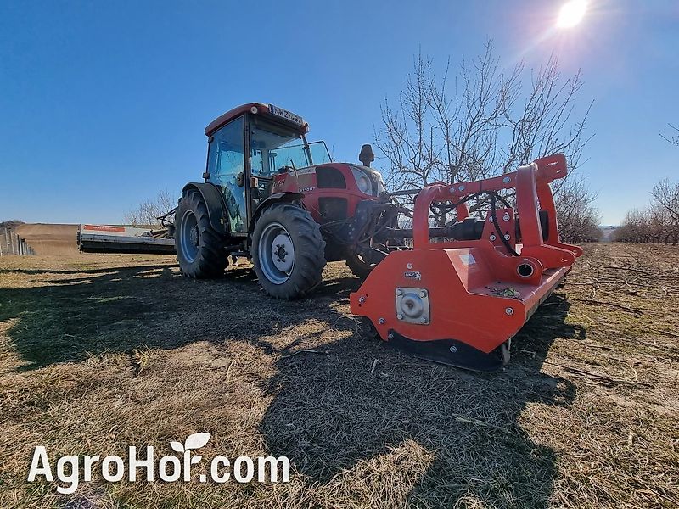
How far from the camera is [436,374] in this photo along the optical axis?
1.79 meters

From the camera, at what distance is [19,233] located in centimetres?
2167

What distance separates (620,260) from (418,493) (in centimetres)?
978

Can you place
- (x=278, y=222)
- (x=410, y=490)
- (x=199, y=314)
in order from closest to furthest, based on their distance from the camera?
(x=410, y=490)
(x=199, y=314)
(x=278, y=222)

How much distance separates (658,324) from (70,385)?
4.19 meters

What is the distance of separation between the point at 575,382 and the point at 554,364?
0.23 meters

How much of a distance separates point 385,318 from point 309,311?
1276 mm

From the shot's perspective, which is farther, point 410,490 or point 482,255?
point 482,255

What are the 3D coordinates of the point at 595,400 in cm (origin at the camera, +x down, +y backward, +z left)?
(70, -151, -122)

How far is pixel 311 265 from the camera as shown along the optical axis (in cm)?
351

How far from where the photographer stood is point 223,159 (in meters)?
5.62

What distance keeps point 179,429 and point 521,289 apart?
1980 mm

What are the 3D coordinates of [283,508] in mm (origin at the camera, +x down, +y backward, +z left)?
(783, -979, 171)

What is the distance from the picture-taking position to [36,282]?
5.25 metres

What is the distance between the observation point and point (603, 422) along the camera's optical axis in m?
1.35

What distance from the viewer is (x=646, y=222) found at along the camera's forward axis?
1778 inches

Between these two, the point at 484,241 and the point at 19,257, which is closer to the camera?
the point at 484,241

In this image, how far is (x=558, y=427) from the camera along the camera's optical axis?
132 centimetres

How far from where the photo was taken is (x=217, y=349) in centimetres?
226

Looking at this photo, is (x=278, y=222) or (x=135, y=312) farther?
(x=278, y=222)

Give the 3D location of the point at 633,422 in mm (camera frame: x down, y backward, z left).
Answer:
(711, -1341, -1241)

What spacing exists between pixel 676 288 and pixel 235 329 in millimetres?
5256

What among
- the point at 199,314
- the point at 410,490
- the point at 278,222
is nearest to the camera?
the point at 410,490
